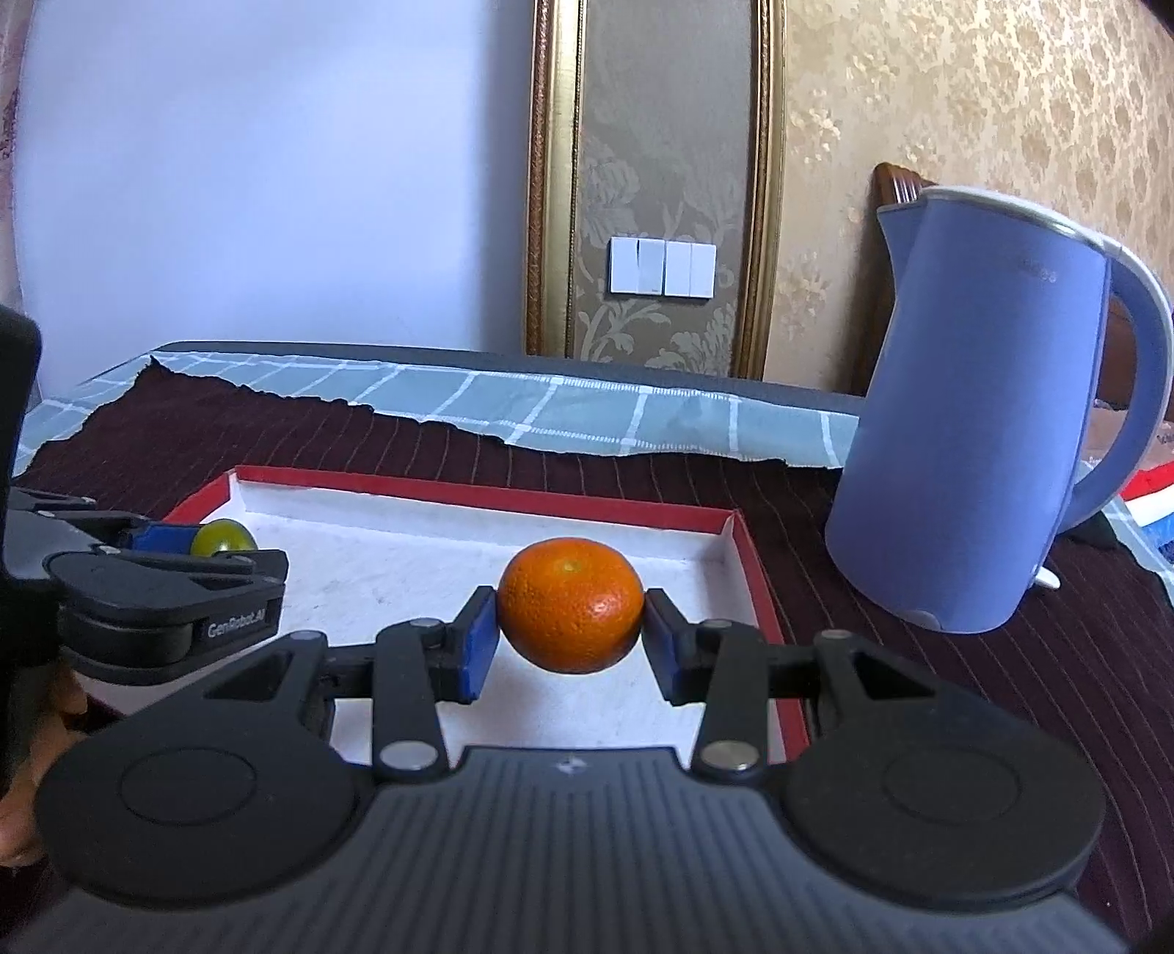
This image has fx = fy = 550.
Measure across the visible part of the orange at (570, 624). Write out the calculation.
Actual size ≈ 3.5 cm
Edge pixels: (570, 538), (570, 673)
Size in pixels = 673 − 538 = 135 px
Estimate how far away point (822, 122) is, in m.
0.770
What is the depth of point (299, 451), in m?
0.405
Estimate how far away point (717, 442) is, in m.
0.461
